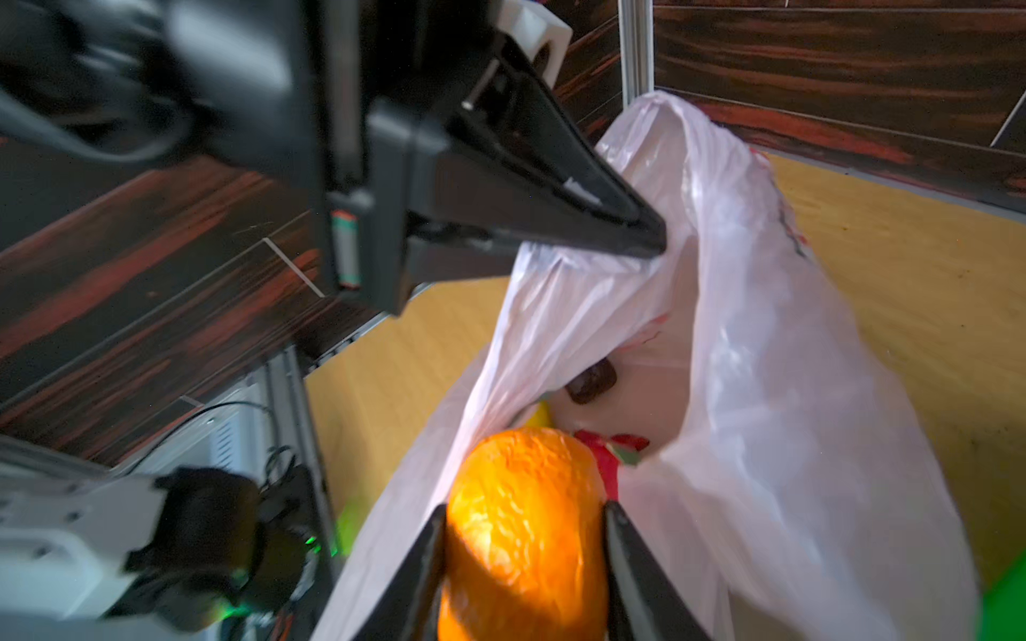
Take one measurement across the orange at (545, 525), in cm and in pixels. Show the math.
Physical span ≈ 3.3 cm
Edge pixels: (446, 525), (601, 525)
Span in pixels = 601 - 446 = 155 px
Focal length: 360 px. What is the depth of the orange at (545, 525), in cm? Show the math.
Depth = focal length * physical span / span in pixels = 360 * 3.3 / 155 = 7.7 cm
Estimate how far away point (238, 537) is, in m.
0.264
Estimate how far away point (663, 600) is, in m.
0.054
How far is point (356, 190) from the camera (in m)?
0.088
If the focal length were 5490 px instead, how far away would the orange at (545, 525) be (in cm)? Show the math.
Depth = focal length * physical span / span in pixels = 5490 * 3.3 / 155 = 116.9 cm
